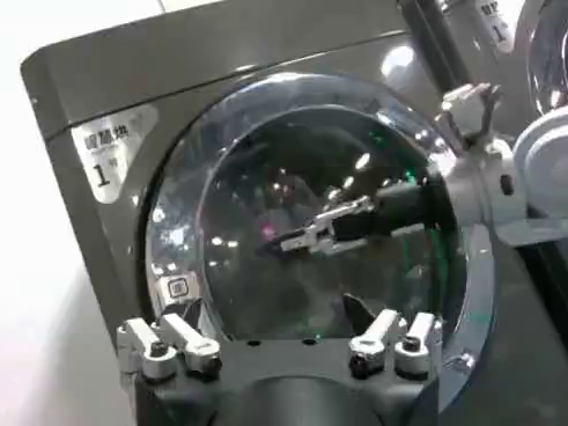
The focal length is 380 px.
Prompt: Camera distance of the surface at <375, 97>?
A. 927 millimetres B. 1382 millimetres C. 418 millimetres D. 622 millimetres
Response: D

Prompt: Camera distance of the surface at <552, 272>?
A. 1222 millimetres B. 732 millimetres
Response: B

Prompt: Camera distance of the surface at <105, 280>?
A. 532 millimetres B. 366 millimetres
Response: A

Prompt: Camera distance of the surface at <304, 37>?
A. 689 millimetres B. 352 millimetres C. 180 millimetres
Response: A

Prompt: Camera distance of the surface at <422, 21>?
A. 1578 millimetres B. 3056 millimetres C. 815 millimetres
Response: C

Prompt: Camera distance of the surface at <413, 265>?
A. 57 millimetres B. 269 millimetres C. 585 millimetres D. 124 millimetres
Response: C

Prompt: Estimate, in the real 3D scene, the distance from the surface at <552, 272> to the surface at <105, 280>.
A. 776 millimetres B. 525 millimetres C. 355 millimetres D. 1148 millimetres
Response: A

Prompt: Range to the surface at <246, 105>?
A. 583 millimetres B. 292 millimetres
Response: A

